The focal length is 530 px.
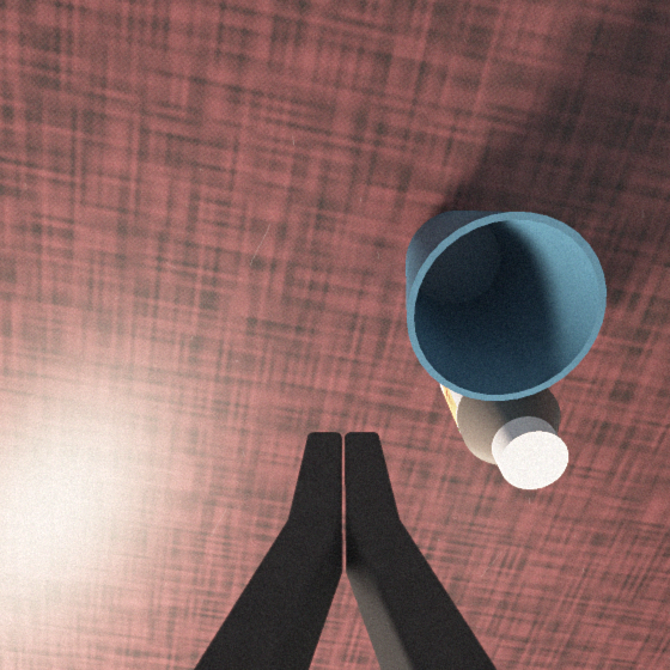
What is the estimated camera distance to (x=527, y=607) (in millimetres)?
406

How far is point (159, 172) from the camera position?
29.3 centimetres

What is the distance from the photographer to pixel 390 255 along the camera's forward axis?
31.0cm

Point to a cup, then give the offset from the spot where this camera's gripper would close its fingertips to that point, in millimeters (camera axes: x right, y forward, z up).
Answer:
(501, 302), offset (90, 167, 48)

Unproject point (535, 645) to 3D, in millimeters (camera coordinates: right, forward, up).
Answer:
(159, 420, -246)

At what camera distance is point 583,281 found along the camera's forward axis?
22.5cm

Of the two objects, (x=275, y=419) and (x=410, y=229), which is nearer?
(x=410, y=229)

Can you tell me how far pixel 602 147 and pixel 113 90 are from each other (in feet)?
0.867

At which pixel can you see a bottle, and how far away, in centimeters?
[513, 436], 23.2 centimeters

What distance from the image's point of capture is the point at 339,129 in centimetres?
28.6

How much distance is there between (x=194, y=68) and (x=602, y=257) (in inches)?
9.86

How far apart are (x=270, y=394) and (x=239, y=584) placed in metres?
0.162

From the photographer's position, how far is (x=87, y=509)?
0.373 metres

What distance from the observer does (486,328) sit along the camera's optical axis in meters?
0.283

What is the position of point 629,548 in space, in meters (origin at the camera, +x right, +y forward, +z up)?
(0.215, 0.386, -0.156)

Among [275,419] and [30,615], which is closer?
[275,419]

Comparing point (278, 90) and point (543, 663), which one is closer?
point (278, 90)

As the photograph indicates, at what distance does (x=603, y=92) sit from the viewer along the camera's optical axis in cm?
28.0

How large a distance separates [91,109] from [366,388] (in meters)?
0.223
